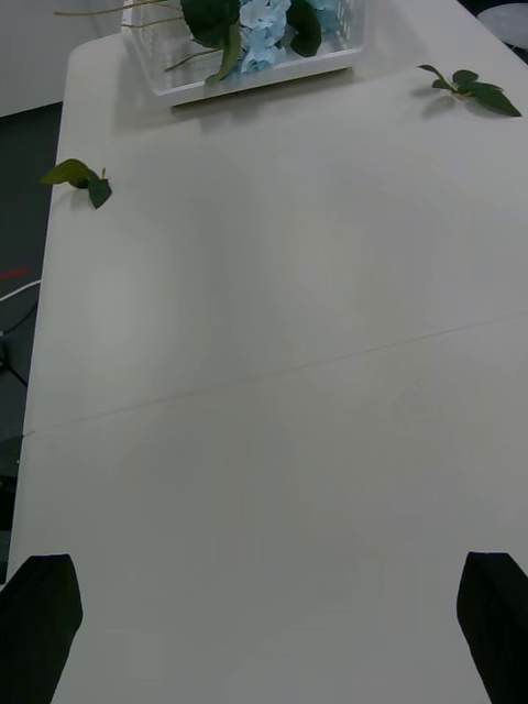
depth of the blue flowers at (265, 23) = 60cm
which farther point (41, 231) or point (147, 509) = point (41, 231)
3D distance between point (147, 509) and the blue flowers at (265, 23) = 65cm
point (42, 548) depth estimate = 37cm
depth of point (187, 406) = 42cm
